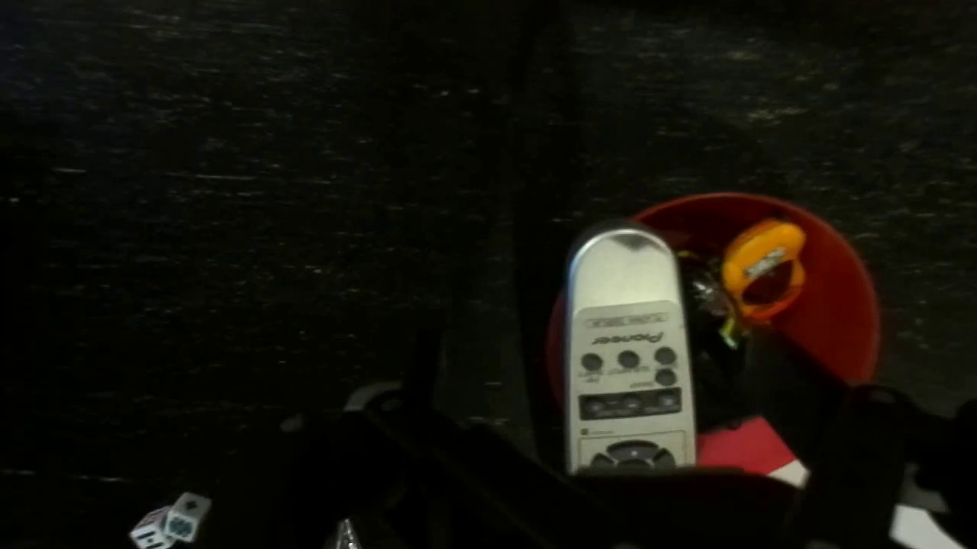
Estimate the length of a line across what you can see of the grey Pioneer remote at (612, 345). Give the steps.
Physical span ≈ 4.0 cm
Edges: (565, 349), (687, 341)
Span in the image = √((687 − 565)² + (349 − 341)²) = 122 px
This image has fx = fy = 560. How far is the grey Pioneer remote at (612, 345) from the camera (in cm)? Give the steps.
Distance from the camera = focal length × physical span ÷ span in the image = 560 × 4.0 ÷ 122 = 18.4 cm
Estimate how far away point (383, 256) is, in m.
0.254
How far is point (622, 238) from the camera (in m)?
0.176
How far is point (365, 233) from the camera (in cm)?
25.1
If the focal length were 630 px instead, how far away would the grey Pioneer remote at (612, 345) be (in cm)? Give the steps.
Distance from the camera = focal length × physical span ÷ span in the image = 630 × 4.0 ÷ 122 = 20.7 cm
